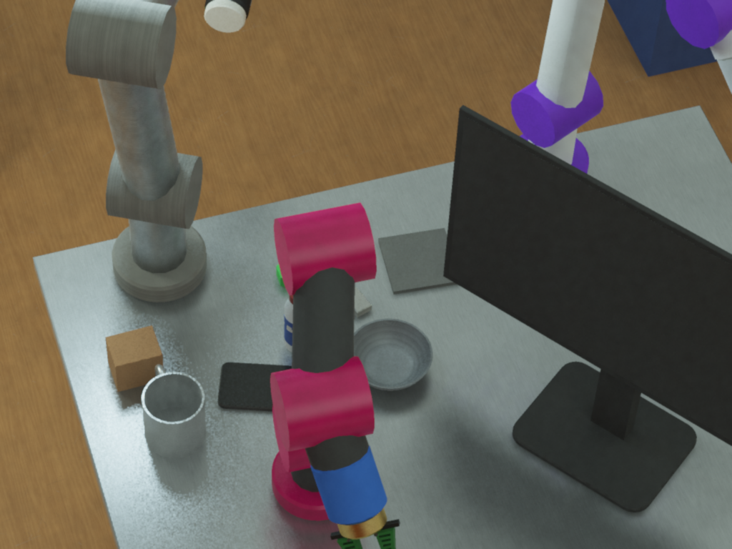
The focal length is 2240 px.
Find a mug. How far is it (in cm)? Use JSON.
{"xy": [174, 414], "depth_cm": 313.0}
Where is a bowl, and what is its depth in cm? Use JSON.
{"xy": [392, 353], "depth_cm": 320.5}
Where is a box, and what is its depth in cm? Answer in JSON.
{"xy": [133, 357], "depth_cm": 311.6}
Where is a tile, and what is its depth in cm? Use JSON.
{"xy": [415, 260], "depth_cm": 330.6}
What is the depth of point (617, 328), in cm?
293.5
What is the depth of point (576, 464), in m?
3.093
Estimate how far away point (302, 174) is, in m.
4.373
